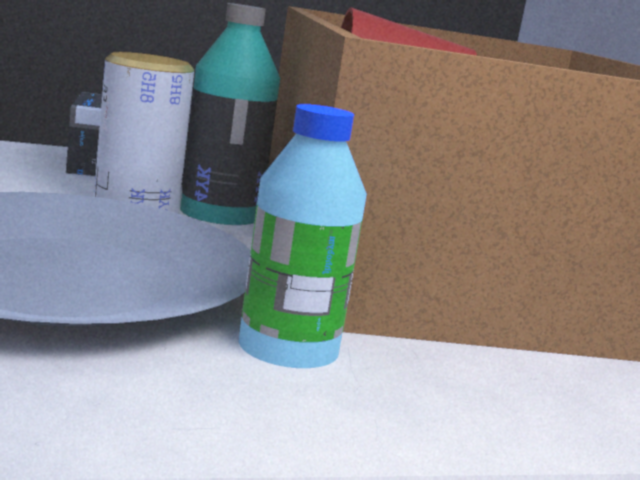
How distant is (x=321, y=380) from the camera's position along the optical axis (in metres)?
0.456

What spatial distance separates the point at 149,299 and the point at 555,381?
239 millimetres

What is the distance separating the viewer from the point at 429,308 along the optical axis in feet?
1.724

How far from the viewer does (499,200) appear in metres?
0.510

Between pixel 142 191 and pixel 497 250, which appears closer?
pixel 497 250

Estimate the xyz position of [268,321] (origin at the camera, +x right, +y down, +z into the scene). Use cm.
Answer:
(-2.7, 4.3, 46.1)

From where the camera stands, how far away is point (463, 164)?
0.501 m

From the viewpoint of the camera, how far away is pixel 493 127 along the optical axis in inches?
19.56

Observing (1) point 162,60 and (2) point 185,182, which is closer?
(1) point 162,60

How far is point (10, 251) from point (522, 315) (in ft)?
1.059

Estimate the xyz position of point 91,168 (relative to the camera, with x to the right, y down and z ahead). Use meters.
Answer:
(-0.204, -0.064, 0.787)

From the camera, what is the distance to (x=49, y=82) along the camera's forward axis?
43.35 inches

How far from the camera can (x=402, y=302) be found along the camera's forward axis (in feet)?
1.713

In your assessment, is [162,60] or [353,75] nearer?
[353,75]

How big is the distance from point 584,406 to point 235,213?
332 millimetres

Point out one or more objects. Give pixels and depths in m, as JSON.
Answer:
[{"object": "bottle", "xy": [304, 245], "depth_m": 0.446}]

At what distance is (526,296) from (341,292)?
0.429 feet

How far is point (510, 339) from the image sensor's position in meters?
0.537
